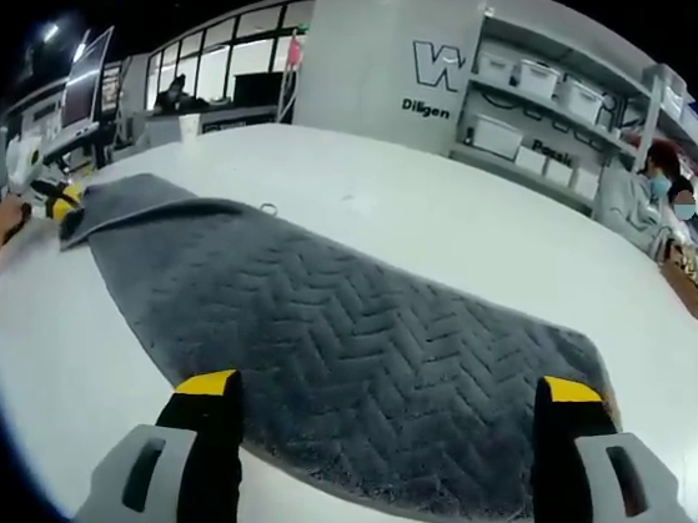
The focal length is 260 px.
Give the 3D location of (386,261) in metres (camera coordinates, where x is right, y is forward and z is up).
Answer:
(0.036, 0.256, 0.000)

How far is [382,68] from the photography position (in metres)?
2.043

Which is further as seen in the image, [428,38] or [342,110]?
[342,110]

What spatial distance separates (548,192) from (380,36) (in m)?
2.180

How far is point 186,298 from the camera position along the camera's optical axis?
165 mm

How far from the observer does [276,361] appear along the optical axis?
0.457ft

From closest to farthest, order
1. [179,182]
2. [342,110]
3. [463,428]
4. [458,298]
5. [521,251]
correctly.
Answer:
[463,428]
[458,298]
[521,251]
[179,182]
[342,110]

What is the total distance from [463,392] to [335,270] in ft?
0.437

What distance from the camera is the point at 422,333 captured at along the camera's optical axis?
0.555ft

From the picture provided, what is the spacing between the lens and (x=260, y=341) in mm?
148

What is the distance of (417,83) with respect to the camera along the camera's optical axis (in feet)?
6.605

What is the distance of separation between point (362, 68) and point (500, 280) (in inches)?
105.22

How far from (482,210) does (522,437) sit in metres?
0.407

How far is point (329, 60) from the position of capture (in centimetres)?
213.2

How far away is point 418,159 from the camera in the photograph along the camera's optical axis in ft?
2.350

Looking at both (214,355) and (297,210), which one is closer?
(214,355)

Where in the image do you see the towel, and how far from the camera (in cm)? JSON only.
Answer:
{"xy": [341, 348], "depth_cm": 15.3}

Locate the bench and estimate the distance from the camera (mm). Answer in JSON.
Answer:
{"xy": [491, 236], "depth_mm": 342}

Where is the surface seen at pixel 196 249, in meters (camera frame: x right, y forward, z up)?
(-0.140, 0.214, 0.011)
